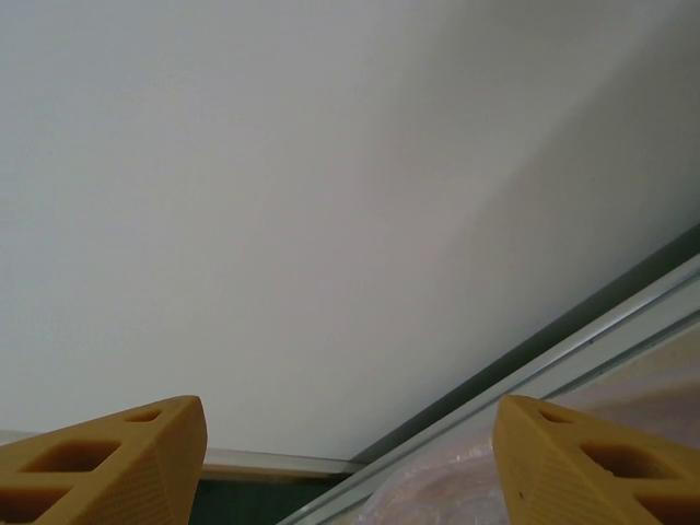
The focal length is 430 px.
- Could you estimate how much farther the point at (685,236) is from the camera than the point at (558,82)? Give it in mm.
= 124
- Does the point at (483,266) fall at a range of less than 180 mm from the camera?
= No
- What's the depth of the point at (511,301) in this frame? Give it in mm.
= 464
- Looking at this photo, what's the depth of the point at (103,91)? Give it in mm.
= 255
- Which one is deeper in the image, the point at (259,438) or the point at (79,114)?
= point at (259,438)
